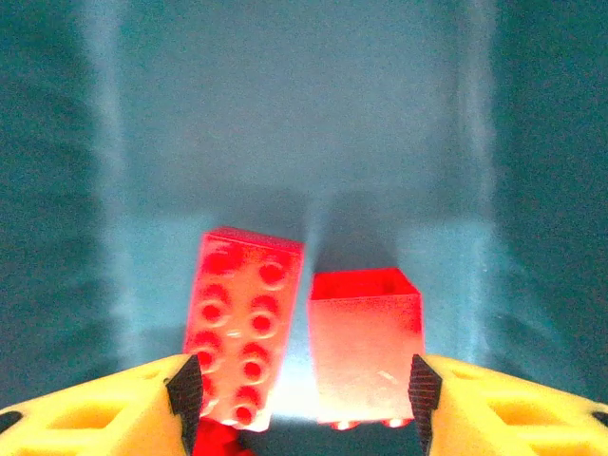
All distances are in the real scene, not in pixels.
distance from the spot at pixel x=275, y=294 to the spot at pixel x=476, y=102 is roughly 93 mm
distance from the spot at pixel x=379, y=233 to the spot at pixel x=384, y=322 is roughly 38 mm
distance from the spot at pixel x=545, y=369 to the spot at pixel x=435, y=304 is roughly 38 mm
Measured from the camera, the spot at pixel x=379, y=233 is 134 mm away.
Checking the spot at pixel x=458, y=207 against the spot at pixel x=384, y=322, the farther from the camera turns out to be the spot at pixel x=458, y=207.
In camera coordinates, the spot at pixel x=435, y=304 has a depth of 136 mm.
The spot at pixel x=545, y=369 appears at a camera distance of 108 mm.
